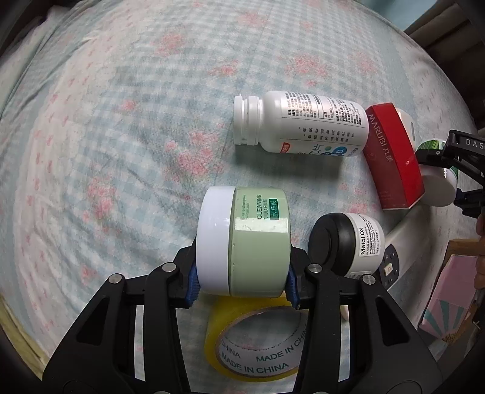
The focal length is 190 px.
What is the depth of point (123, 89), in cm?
15.6
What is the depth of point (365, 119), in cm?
11.6
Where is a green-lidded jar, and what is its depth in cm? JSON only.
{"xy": [243, 245], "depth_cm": 8.2}
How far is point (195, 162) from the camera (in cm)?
15.0
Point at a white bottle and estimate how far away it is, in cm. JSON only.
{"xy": [288, 122], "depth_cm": 11.7}
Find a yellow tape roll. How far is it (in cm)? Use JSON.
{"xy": [236, 308], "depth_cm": 10.4}
